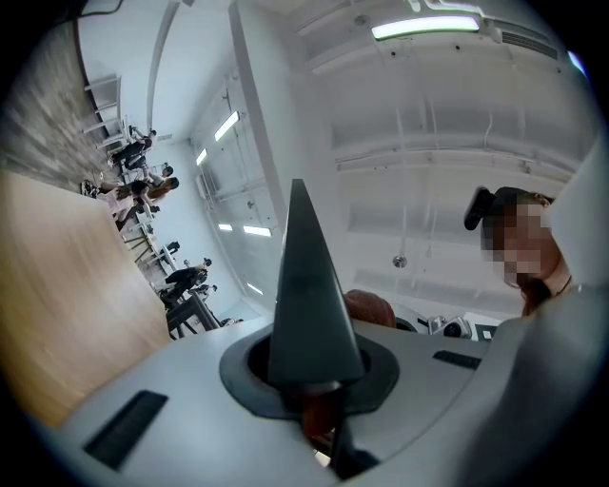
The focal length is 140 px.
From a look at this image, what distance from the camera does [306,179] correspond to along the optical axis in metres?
1.78

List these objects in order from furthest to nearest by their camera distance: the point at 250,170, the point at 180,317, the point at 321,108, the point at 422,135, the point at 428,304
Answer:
the point at 250,170 → the point at 428,304 → the point at 321,108 → the point at 422,135 → the point at 180,317

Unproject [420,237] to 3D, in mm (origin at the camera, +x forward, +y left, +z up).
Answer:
(2028, -1935, 74)

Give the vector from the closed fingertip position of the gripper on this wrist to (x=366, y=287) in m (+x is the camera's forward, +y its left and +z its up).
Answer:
(3.174, -1.537, -1.069)

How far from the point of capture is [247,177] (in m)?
3.83

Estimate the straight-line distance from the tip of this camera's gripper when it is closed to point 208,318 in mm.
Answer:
998

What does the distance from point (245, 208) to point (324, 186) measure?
139.27 inches

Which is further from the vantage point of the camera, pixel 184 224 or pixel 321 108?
pixel 184 224

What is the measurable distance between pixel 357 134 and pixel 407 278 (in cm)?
277.2

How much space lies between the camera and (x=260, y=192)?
3.91 m

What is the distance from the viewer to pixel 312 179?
1.87 meters

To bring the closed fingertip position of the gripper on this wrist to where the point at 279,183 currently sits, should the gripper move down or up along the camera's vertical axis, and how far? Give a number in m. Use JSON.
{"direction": "up", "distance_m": 0.680}

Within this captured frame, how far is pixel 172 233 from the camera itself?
176.04 inches

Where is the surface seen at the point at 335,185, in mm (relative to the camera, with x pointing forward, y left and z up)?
(2303, -536, 951)

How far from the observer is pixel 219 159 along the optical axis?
4.22 m

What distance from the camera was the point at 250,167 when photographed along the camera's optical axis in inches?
141.09

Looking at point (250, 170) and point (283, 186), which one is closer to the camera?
point (283, 186)

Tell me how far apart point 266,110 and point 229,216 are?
5.20 m

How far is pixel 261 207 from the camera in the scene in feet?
13.87

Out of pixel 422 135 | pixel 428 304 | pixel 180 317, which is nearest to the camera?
pixel 180 317

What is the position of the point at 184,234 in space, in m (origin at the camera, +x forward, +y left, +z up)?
(4.846, 4.761, 0.293)

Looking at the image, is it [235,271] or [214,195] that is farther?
[235,271]

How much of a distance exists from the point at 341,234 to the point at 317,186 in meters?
1.08

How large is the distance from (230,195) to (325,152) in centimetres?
406.2

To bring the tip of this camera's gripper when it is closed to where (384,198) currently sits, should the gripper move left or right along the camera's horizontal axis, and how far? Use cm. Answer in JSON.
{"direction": "right", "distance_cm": 131.4}

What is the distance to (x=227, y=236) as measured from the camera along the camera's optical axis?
5.88 m

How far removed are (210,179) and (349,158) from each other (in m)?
5.51
